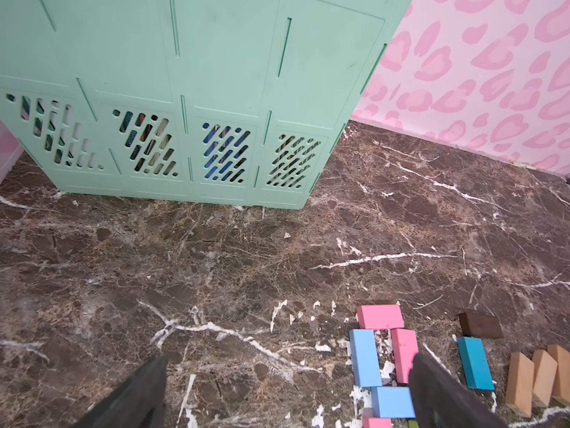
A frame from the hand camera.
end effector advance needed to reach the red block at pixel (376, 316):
0.19 m.
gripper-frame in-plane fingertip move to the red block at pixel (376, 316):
0.12 m to the right, 0.17 m down.
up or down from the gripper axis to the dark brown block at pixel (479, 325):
Down.
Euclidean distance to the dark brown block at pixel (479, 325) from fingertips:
0.42 m.
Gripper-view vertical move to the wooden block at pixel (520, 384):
Down.
